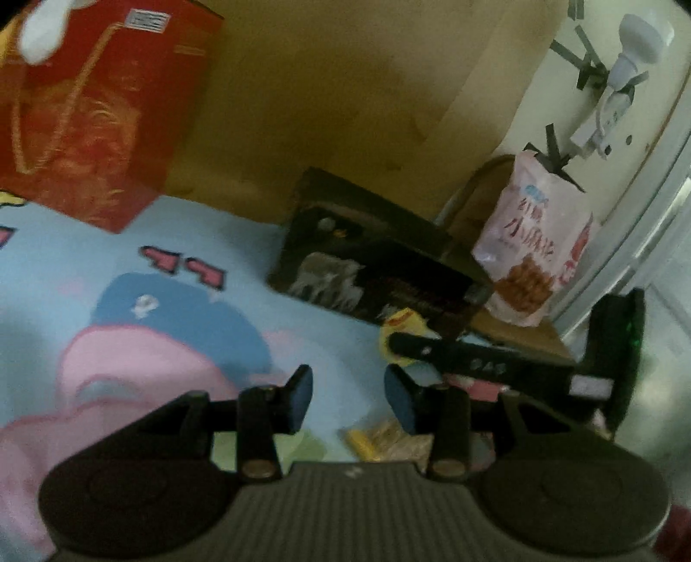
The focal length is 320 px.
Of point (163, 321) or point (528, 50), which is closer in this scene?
point (163, 321)

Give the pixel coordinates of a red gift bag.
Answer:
(95, 113)

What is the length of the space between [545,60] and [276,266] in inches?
18.07

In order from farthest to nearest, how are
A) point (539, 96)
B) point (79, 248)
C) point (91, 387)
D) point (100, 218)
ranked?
point (539, 96) > point (100, 218) > point (79, 248) > point (91, 387)

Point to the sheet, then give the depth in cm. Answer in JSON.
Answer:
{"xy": [173, 329], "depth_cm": 18.4}

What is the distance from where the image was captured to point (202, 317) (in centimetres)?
20.5

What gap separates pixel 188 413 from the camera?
0.079 m

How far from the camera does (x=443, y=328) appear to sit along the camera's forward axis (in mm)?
313

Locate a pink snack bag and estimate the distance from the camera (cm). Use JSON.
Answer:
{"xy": [531, 242], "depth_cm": 39.8}

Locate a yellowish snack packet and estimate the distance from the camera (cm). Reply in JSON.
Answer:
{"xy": [389, 441], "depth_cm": 18.8}

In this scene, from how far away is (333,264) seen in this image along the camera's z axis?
0.257 m

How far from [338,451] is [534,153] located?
0.426 m

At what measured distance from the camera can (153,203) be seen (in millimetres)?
274

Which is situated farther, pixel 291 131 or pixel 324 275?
pixel 291 131

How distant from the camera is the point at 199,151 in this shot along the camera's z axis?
300 mm

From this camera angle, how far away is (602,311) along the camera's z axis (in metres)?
0.170

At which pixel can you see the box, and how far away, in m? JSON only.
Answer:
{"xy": [376, 268], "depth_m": 0.264}

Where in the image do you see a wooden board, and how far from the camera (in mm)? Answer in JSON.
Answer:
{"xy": [346, 87], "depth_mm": 291}

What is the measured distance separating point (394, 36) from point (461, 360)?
32.3cm

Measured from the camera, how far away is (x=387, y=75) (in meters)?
0.287

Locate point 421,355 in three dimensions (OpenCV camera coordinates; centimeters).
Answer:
(5.0, 4.3, 23.2)

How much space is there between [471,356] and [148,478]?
0.624 feet

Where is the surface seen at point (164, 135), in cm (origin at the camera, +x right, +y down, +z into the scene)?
(-17.2, -14.6, 22.8)
